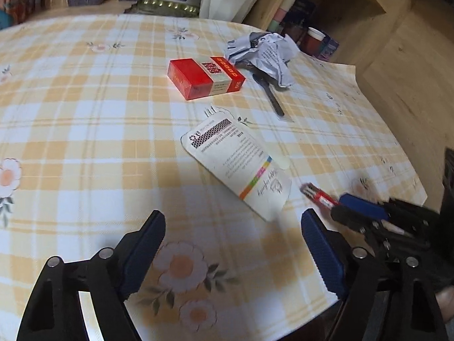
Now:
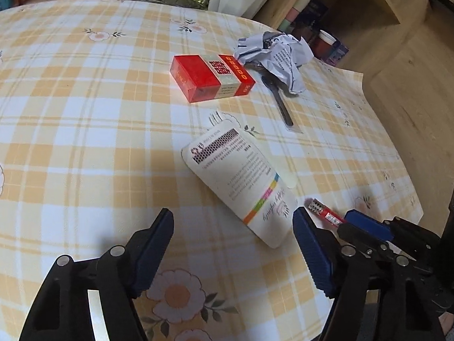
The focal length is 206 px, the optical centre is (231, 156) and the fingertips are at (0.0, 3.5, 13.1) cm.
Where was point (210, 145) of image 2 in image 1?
[206, 133]
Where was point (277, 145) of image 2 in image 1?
[269, 133]
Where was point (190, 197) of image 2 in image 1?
[190, 178]
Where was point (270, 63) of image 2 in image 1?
[258, 61]
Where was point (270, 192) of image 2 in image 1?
[263, 171]
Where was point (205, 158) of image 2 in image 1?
[202, 143]
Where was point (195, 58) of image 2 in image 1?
[189, 61]
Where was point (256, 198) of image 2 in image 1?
[250, 176]
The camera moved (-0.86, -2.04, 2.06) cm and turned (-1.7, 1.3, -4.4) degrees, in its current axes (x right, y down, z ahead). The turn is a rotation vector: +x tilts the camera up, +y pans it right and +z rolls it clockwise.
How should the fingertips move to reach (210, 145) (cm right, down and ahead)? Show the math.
Same point in image 1: (206, 133)
Lens distortion: small
Without the rotation = (206, 133) rotated by (1.7, -1.3, 4.4) degrees = (203, 125)
Parallax in y = 125 - 145 = -20 px
Pixels from centre = 125 - 156 = -31 px
Depth = (focal length · move down - pixels from centre · move ahead) / parallax = (206 · (-2.04) - (-31) · 2.06) / (-20) = (-420.24 - (-63.86)) / (-20) = -356.38 / (-20) = 17.8 cm
Right of the camera = (x - centre x) · depth / focal length = (210 - 231) · 17.8 / 206 = -1.8 cm
Down from the camera = (y - centre y) · depth / focal length = (145 - 156) · 17.8 / 206 = -1.0 cm
Offset = (right, down, depth) - fingertips = (-1.8, -1.0, 17.8) - (0.0, 3.5, 13.1) = (-1.8, -4.5, 4.7) cm
Would closing now pinch that exact spot? no
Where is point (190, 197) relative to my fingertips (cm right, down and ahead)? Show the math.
Same point in image 1: (190, 178)
Lens distortion: small
Without the rotation = (190, 178) rotated by (1.7, -1.3, 4.4) degrees = (184, 169)
Parallax in y = 169 - 197 = -28 px
Pixels from centre = 169 - 156 = 13 px
Depth = (focal length · move down - pixels from centre · move ahead) / parallax = (206 · (-2.04) - 13 · 2.06) / (-28) = (-420.24 - 26.78) / (-28) = -447.02 / (-28) = 16.0 cm
Right of the camera ≈ -3.3 cm
Down from the camera ≈ 3.3 cm
Offset = (right, down, depth) - fingertips = (-3.3, 3.3, 16.0) - (0.0, 3.5, 13.1) = (-3.3, -0.2, 2.9) cm
Would closing now pinch that exact spot? no
